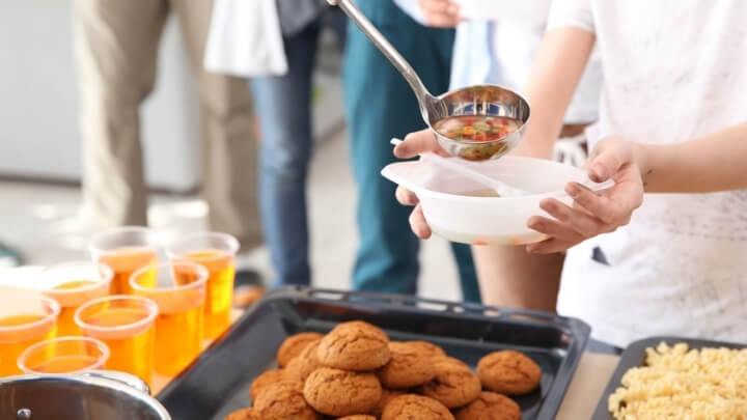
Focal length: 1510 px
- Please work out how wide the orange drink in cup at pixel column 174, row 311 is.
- 0.2 feet.
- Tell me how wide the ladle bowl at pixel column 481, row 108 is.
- 0.3 feet.
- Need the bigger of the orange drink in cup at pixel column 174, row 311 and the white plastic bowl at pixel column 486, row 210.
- The white plastic bowl.
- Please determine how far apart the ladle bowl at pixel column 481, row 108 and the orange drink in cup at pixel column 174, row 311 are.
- 1.1 feet.
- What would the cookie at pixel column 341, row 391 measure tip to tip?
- 0.2 feet.
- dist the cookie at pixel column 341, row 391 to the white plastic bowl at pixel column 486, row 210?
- 0.6 feet.
